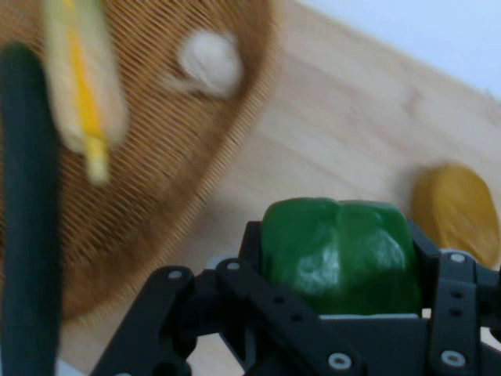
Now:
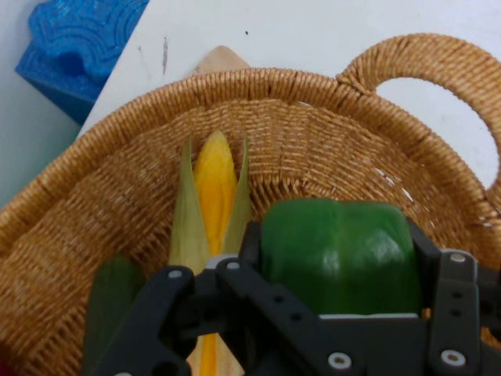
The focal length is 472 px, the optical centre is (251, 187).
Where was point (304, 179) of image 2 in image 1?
out of view
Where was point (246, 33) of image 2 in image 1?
out of view
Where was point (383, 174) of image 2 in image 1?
out of view
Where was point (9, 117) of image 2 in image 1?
out of view
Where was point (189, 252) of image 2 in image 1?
[57, 10]
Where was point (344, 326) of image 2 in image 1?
on the gripper
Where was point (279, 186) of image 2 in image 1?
out of view
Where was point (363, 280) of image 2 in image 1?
moved
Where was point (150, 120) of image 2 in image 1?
out of view
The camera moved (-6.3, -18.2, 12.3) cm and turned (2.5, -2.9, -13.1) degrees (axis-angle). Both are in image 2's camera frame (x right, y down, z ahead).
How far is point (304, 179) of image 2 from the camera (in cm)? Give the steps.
Match in image 1: out of view, so can't triangulate
Estimated depth ≈ 31.2 cm
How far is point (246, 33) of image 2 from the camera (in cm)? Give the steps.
Match in image 1: out of view, so can't triangulate
Estimated depth ≈ 36.2 cm
